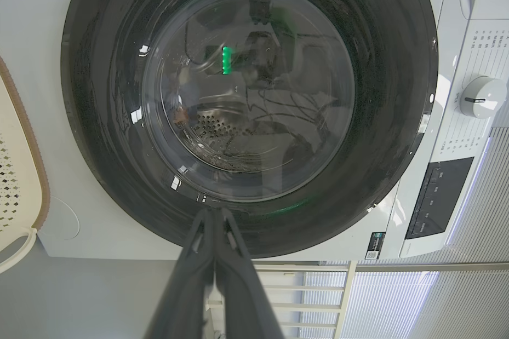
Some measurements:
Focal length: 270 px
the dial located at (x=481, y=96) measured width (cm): 5.1
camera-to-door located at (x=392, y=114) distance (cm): 30.7
